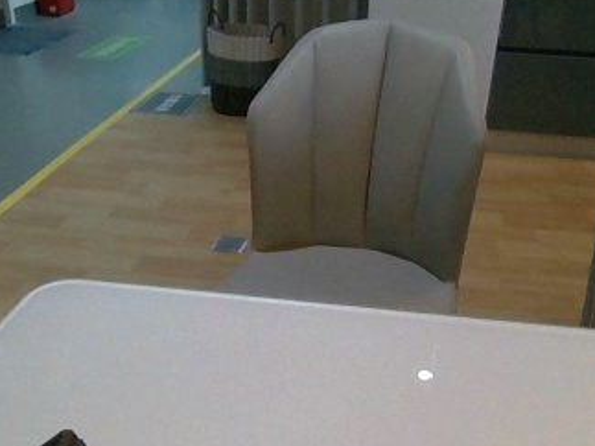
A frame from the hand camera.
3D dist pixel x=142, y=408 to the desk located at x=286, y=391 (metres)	0.133
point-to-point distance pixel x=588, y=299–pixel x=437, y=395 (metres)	0.558
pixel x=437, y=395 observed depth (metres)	0.676
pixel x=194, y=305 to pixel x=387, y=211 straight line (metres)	0.759
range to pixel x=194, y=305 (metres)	0.825
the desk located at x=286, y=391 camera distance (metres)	0.683
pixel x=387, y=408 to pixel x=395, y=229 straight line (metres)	0.887
